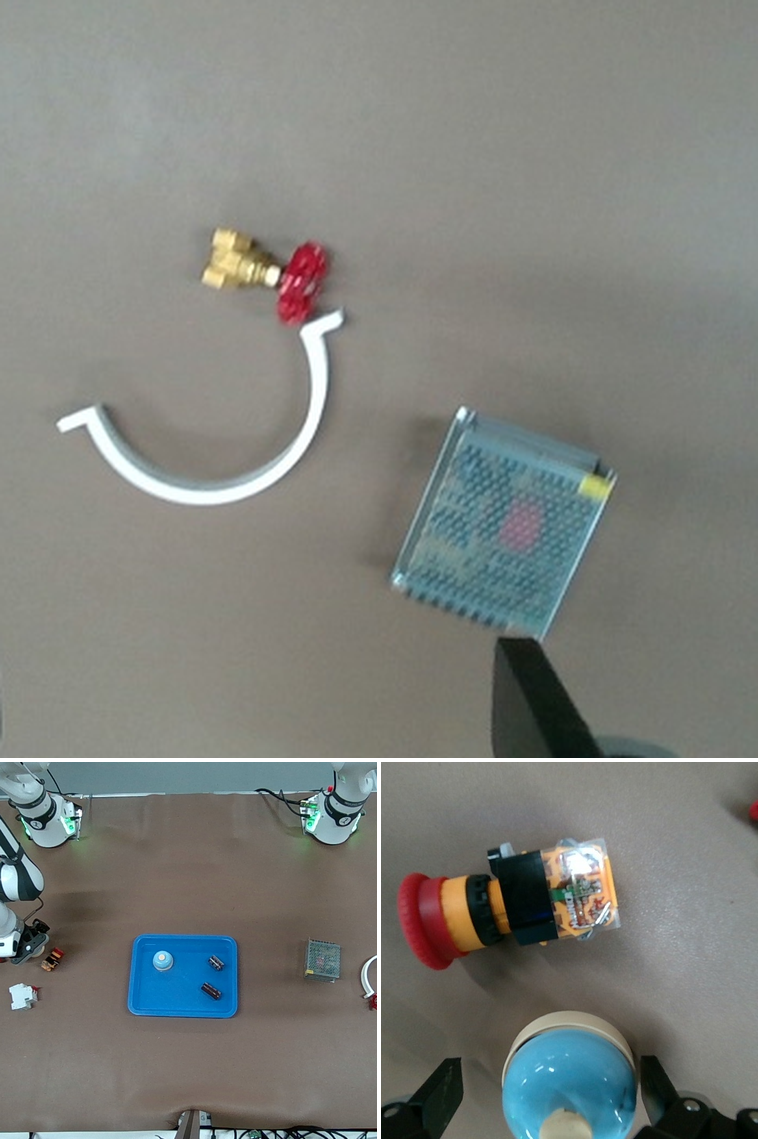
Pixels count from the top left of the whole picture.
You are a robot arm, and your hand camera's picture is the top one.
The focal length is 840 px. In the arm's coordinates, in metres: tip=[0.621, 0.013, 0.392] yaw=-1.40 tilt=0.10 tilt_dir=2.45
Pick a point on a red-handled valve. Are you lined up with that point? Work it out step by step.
Red-handled valve: pixel (266, 270)
Going straight down, the gripper lands at: (325, 373)
Error right in the image ~ -0.035 m
Error up in the image ~ 0.067 m
Image right, in the arm's axes = (cos(yaw), sin(yaw)) = (cos(-1.40), sin(-1.40)) = (0.170, -0.985)
Image up, in the arm's axes = (-sin(yaw), cos(yaw)) = (0.985, 0.170)
Move = error right * image right + error up * image up = -0.035 * (0.170, -0.985) + 0.067 * (0.985, 0.170) = (0.060, 0.046) m
Goal = tip + move = (0.621, 0.013) + (0.060, 0.046) = (0.681, 0.059) m
Length of the move = sqrt(0.060**2 + 0.046**2) = 0.076 m
Lined up (within 0.02 m)? 0.076 >= 0.02, so no
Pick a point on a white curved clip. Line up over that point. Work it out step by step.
White curved clip: pixel (203, 493)
Going straight down, the gripper lands at: (325, 373)
Error right in the image ~ -0.083 m
Error up in the image ~ -0.079 m
Image right, in the arm's axes = (cos(yaw), sin(yaw)) = (cos(-1.40), sin(-1.40)) = (0.170, -0.985)
Image up, in the arm's axes = (-sin(yaw), cos(yaw)) = (0.985, 0.170)
Move = error right * image right + error up * image up = -0.083 * (0.170, -0.985) + (-0.079) * (0.985, 0.170) = (-0.092, 0.068) m
Goal = tip + move = (0.621, 0.013) + (-0.092, 0.068) = (0.529, 0.081) m
Length of the move = sqrt((-0.092)**2 + 0.068**2) = 0.114 m
Lined up before moving (within 0.02 m)? 0.114 >= 0.02, so no
